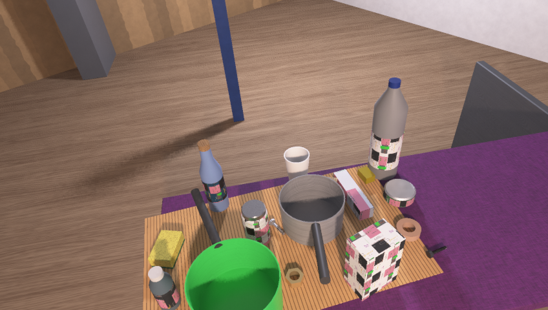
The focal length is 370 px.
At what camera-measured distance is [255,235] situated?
90.4 centimetres

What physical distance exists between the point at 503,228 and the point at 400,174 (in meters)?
0.298

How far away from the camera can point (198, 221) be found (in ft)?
3.384

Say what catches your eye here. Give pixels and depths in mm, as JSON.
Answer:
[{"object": "sponge", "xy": [167, 249], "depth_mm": 921}, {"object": "jar", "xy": [256, 221], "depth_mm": 876}, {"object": "box", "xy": [354, 196], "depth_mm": 1005}, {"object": "can", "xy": [399, 192], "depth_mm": 1004}]

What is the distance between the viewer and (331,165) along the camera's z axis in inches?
89.55

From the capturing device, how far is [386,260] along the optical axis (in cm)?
75.7

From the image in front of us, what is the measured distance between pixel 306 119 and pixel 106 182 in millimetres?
1422

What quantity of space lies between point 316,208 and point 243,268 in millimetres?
267

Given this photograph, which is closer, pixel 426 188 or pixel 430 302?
pixel 430 302

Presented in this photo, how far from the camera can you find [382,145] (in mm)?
1016

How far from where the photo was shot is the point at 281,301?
2.564ft

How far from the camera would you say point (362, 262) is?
0.735 m

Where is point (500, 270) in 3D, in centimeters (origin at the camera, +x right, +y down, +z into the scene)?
(52.4, 26.8, 84.4)

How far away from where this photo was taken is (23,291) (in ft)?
5.796

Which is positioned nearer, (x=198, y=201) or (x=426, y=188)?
(x=198, y=201)

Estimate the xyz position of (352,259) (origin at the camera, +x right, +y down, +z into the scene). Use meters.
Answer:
(0.166, 0.223, 0.774)

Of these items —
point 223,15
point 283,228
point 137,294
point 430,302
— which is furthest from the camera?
point 223,15

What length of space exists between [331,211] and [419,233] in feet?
0.757
